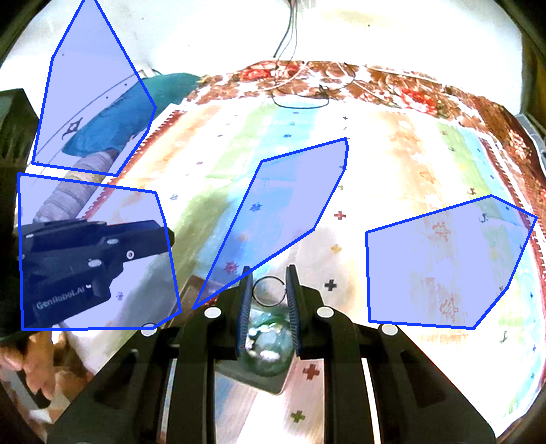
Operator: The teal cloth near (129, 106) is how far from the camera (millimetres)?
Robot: 623
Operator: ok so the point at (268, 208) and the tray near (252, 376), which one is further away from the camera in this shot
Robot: point at (268, 208)
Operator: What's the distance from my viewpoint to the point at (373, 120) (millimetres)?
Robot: 485
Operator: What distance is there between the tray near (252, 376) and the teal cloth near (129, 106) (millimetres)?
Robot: 974
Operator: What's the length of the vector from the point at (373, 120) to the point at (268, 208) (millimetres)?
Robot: 409
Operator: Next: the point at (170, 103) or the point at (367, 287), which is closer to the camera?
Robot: point at (367, 287)
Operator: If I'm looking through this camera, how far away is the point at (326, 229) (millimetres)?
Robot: 308
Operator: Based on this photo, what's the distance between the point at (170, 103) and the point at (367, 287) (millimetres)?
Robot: 965
